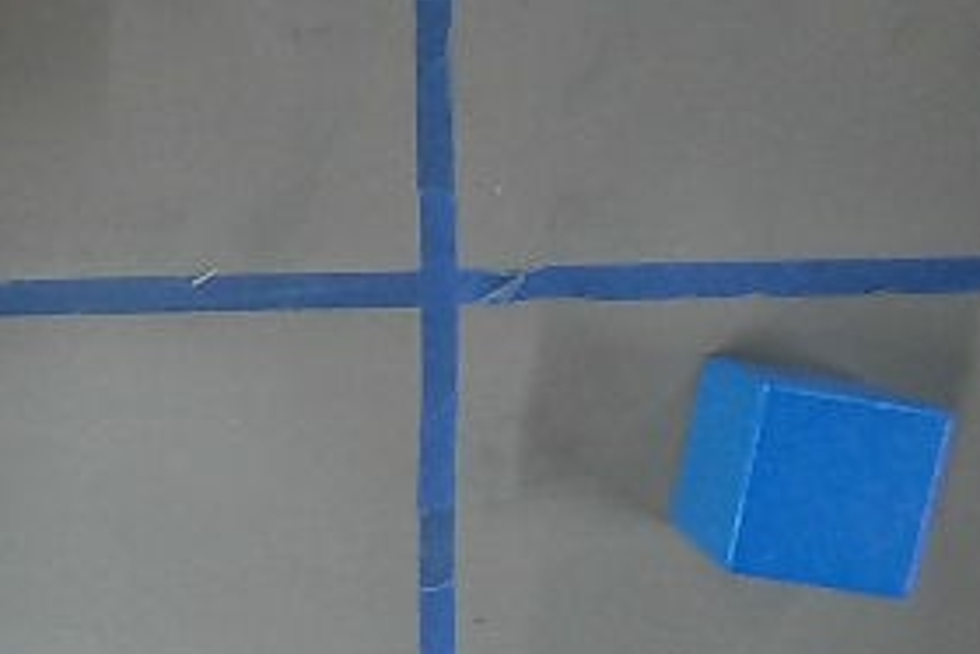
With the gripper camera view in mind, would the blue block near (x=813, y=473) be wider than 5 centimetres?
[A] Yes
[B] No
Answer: [A] Yes
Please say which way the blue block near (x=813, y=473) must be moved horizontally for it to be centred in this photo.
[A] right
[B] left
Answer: [B] left
